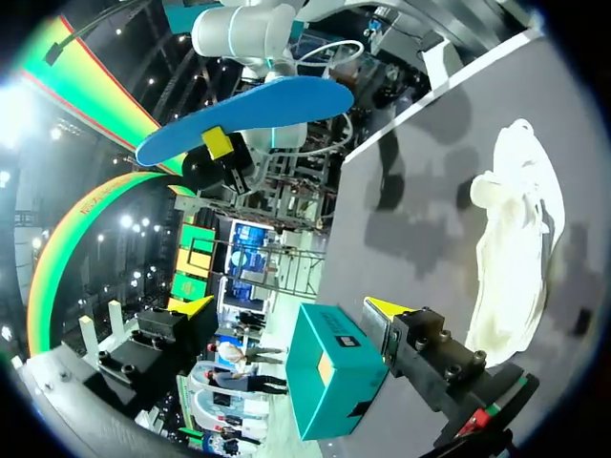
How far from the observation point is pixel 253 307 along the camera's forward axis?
5.68 meters

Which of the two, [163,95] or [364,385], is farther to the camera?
[163,95]

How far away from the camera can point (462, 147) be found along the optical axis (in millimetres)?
264

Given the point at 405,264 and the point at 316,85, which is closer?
the point at 316,85

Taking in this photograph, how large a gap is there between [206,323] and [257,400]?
5.98 m

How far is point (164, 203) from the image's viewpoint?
511.7cm

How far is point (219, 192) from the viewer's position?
2271 mm

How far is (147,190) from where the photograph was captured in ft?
14.08

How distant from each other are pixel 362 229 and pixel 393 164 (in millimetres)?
236

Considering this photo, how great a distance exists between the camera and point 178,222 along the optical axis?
592.9 centimetres

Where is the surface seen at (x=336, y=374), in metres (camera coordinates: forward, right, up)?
(0.305, 0.070, -0.276)

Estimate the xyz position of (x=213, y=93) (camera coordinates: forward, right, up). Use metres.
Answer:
(4.401, -2.423, 3.806)

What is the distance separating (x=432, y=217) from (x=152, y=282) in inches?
273.26

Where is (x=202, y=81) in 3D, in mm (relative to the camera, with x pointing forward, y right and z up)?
(4153, -2757, 4214)

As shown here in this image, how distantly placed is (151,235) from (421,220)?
635.3 cm

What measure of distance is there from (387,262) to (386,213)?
0.14m

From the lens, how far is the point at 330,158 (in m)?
2.65

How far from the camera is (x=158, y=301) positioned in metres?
5.21

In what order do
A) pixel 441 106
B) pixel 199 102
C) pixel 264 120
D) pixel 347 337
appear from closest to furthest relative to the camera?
1. pixel 264 120
2. pixel 441 106
3. pixel 347 337
4. pixel 199 102

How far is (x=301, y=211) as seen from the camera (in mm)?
2611

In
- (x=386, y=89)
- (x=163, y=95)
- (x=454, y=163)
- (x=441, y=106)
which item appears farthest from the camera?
(x=163, y=95)

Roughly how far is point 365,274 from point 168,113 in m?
5.53

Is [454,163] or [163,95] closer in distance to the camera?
[454,163]
